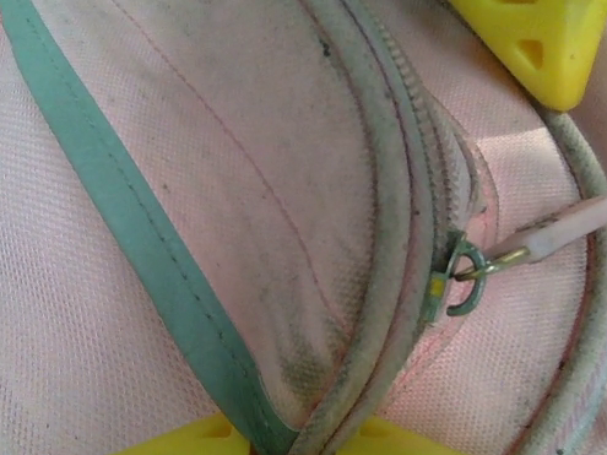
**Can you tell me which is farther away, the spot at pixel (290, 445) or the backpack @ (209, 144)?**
the backpack @ (209, 144)

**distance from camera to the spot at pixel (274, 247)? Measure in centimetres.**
8.9 centimetres

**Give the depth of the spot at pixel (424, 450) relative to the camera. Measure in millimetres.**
72 millimetres

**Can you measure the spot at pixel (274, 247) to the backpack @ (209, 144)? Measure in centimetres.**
2.7 centimetres

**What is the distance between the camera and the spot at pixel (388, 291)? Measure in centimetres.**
7.7 centimetres

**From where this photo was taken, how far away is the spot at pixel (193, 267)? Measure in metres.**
0.092 metres

